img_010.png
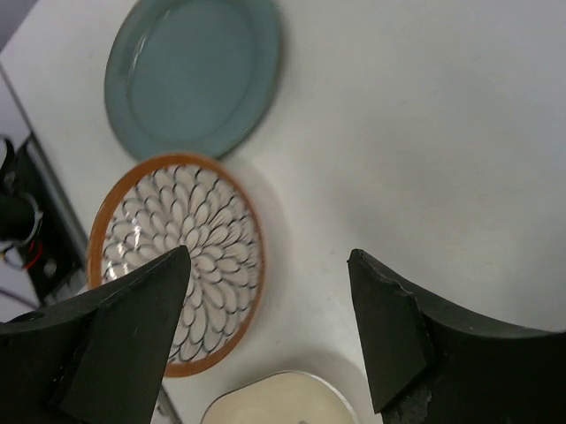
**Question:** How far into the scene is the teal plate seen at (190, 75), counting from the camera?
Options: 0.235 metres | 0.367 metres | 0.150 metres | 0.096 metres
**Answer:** 0.367 metres

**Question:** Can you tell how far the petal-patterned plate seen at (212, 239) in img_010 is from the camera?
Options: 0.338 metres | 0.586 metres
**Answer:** 0.338 metres

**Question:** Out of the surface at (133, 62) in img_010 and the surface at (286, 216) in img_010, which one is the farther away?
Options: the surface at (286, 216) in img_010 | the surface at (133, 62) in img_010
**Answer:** the surface at (133, 62) in img_010

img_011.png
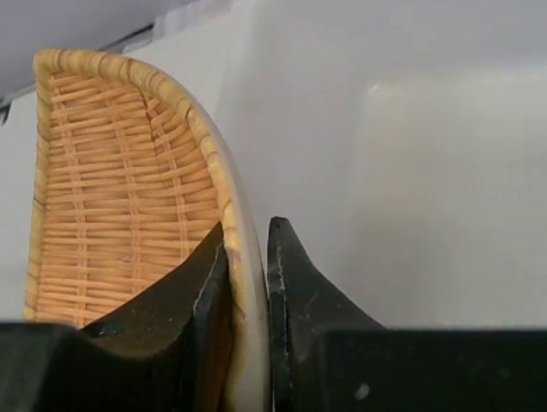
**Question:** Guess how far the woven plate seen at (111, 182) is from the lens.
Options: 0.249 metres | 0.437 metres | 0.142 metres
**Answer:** 0.249 metres

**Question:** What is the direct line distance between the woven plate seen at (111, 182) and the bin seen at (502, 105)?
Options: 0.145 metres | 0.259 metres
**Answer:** 0.259 metres

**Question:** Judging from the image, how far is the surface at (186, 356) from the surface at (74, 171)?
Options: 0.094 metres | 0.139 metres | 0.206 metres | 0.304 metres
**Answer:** 0.206 metres

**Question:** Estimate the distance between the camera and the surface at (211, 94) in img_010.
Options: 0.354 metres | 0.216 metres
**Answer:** 0.354 metres

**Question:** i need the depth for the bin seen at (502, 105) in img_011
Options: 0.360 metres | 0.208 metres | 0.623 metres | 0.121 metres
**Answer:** 0.360 metres

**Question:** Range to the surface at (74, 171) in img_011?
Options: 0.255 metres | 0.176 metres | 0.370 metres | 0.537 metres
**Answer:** 0.255 metres

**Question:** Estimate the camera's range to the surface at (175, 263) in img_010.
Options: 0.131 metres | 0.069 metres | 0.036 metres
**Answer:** 0.131 metres

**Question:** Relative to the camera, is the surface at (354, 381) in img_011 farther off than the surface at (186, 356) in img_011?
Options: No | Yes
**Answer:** No

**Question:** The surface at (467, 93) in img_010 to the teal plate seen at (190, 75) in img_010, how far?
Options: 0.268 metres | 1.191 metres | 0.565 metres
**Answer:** 0.268 metres

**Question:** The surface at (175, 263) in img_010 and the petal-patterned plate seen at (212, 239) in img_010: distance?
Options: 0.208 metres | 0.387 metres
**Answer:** 0.208 metres

